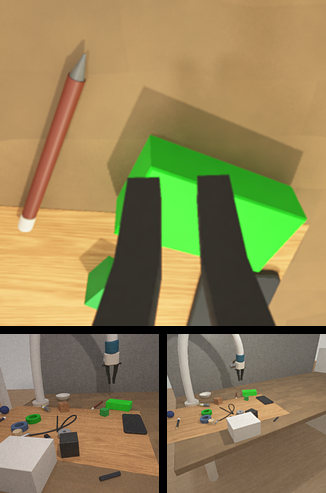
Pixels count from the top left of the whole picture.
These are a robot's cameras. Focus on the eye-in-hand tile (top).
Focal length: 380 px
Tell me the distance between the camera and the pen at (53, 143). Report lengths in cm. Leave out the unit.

21.0

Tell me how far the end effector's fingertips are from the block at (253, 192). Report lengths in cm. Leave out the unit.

11.5

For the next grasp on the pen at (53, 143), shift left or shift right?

left

